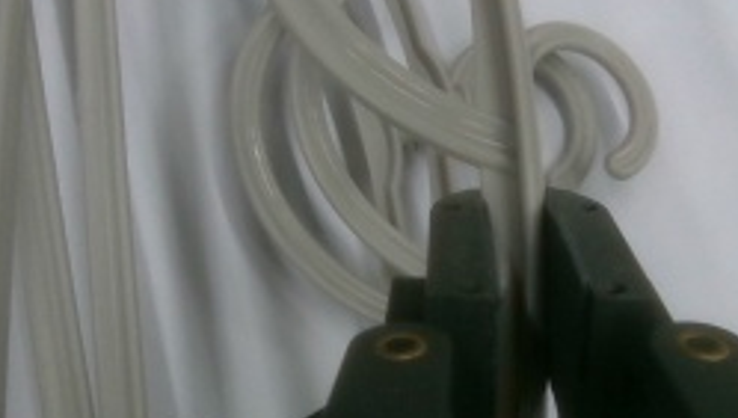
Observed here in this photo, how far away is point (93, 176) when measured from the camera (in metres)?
0.202

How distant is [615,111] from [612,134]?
0.42 inches

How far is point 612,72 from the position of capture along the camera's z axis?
0.231 meters

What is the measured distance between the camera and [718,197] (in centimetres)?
24.3

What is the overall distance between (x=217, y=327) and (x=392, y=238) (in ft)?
0.189

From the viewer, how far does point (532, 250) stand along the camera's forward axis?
92mm

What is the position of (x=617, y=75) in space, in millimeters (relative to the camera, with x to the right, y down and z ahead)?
(93, -50, 230)

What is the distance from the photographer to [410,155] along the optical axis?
21.5 centimetres

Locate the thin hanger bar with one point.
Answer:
[499,66]

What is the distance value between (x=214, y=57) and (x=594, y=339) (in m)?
0.177

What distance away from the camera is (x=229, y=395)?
0.192 metres

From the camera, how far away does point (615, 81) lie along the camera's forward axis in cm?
24.9

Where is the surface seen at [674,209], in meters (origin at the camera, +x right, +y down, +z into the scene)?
(0.119, 0.000, 0.237)

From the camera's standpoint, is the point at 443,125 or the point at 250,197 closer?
the point at 443,125

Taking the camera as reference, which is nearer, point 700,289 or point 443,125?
point 443,125

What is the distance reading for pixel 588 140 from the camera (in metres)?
0.233

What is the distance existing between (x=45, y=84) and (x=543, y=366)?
17.9cm
